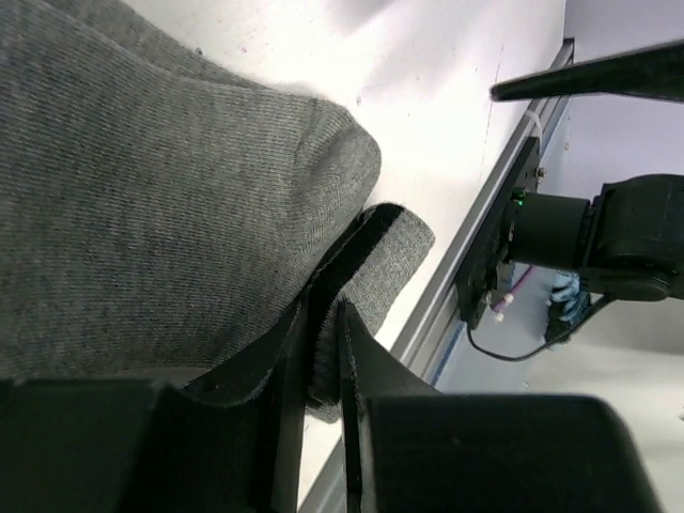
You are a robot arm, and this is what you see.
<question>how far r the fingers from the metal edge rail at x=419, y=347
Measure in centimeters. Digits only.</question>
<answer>14.9</answer>
